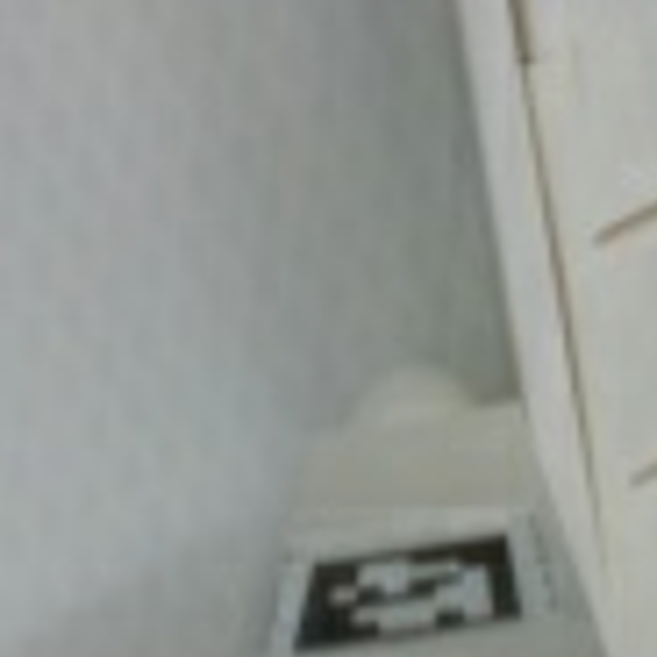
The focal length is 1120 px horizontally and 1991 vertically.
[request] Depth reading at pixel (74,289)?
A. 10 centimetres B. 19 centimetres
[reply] B
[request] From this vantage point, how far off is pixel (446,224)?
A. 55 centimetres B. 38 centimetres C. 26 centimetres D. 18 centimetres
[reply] D
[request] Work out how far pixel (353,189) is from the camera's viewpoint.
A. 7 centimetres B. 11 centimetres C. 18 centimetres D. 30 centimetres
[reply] C
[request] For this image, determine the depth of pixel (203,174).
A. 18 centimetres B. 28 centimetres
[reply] A
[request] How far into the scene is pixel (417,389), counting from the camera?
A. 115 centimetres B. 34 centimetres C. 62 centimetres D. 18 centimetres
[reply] D
